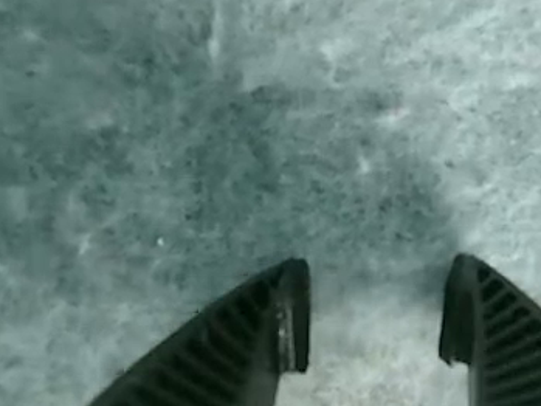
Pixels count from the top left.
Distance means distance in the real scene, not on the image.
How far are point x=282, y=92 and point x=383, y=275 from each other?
Approximately 0.039 m.
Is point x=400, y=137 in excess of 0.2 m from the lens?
no
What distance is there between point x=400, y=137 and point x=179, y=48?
Roughly 0.044 m.
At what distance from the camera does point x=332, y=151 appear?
It's about 0.128 m away.
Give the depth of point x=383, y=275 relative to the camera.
Its depth is about 0.130 m.
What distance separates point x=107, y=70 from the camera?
The depth is 0.132 m.
